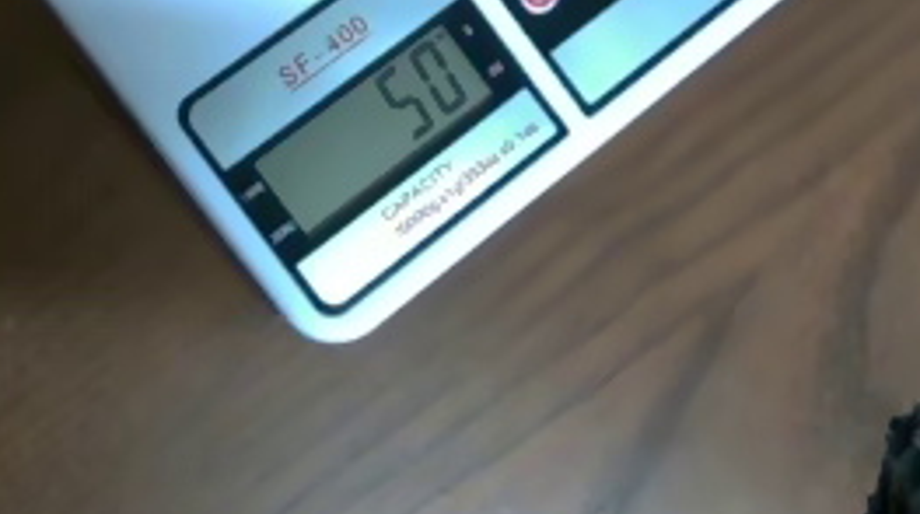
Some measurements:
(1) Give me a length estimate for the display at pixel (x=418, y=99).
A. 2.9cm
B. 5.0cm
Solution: B
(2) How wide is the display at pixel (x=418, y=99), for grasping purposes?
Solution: 2.0cm
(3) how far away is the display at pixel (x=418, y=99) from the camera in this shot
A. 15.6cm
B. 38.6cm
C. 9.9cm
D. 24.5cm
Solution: D
